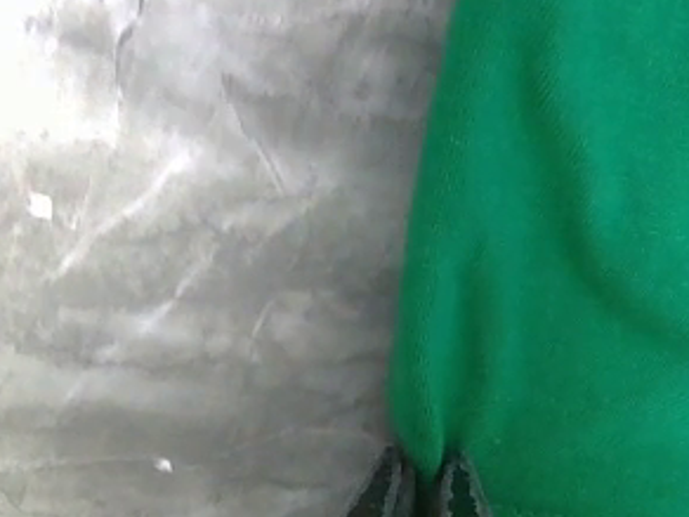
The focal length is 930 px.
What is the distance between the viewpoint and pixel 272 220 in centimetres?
12.7

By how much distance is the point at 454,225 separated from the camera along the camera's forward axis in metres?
0.128

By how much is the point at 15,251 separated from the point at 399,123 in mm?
52

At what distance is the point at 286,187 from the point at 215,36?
0.021 meters

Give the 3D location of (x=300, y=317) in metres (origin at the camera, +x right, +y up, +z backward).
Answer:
(-0.006, -0.009, -0.134)

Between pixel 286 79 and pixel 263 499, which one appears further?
pixel 263 499

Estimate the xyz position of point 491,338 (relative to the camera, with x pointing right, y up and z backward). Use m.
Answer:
(0.022, -0.012, -0.137)

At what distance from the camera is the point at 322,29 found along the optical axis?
4.58 inches

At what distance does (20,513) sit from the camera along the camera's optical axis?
0.145 m

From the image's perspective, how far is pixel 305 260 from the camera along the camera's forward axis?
0.130 metres

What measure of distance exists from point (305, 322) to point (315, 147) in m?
0.026

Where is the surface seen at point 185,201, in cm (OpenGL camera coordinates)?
(-2.0, 0.7, -12.5)

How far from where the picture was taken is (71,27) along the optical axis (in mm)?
114

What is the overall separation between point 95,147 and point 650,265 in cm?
7.7

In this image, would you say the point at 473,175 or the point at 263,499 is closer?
the point at 473,175

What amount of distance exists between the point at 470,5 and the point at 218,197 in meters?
0.040

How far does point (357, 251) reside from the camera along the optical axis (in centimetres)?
13.1

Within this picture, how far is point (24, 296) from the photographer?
12.8 centimetres

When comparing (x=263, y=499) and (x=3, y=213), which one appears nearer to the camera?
(x=3, y=213)

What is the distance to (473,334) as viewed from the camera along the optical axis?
0.448 ft

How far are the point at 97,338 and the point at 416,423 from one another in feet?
0.157
